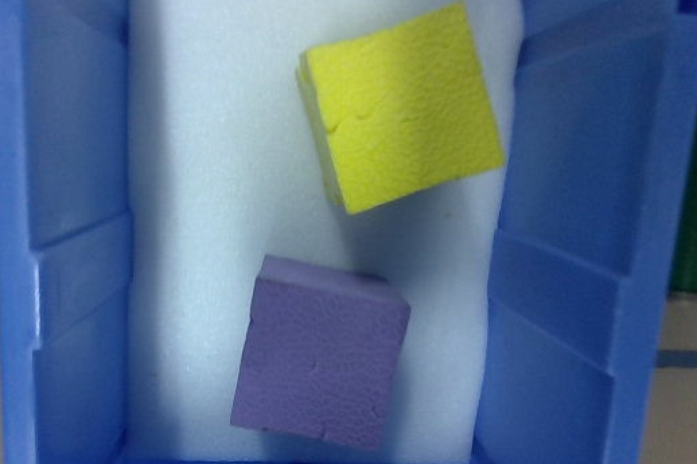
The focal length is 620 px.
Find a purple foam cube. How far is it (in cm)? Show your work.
Location: (318, 371)
Opposite edges: (246, 339), (395, 367)
Size in pixels = sqrt((395 - 246)**2 + (367 - 339)**2) = 152 px
Real size ~ 5.8 cm
Depth = focal length * real size / size in pixels = 620 * 5.8 / 152 = 23.7 cm
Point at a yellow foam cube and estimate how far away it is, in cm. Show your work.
Location: (405, 105)
Opposite edges: (375, 31), (425, 189)
Size in pixels = sqrt((425 - 375)**2 + (189 - 31)**2) = 166 px
Real size ~ 5.7 cm
Depth = focal length * real size / size in pixels = 620 * 5.7 / 166 = 21.3 cm
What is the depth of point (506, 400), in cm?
27.4
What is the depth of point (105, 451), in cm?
27.1
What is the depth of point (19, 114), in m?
0.182
